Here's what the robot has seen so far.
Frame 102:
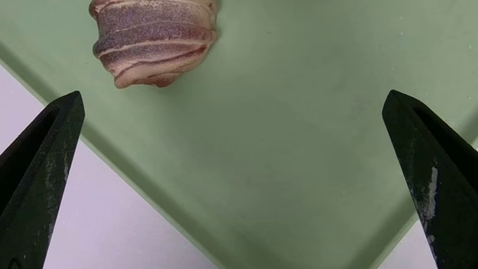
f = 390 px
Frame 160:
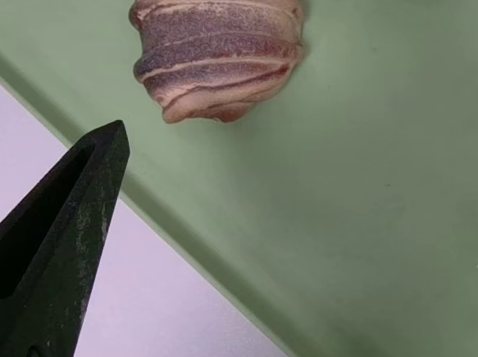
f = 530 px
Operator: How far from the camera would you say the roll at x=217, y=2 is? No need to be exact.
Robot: approx. 19 centimetres
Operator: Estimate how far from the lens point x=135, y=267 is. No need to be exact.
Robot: approx. 23 centimetres
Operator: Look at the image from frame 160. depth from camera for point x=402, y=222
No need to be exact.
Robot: approx. 20 centimetres
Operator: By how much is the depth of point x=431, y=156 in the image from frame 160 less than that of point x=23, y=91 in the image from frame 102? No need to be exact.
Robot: 4 centimetres
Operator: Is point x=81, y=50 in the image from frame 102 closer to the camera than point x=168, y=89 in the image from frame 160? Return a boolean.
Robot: false
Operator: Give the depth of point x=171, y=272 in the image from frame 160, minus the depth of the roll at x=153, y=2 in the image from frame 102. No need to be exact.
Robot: 4 centimetres
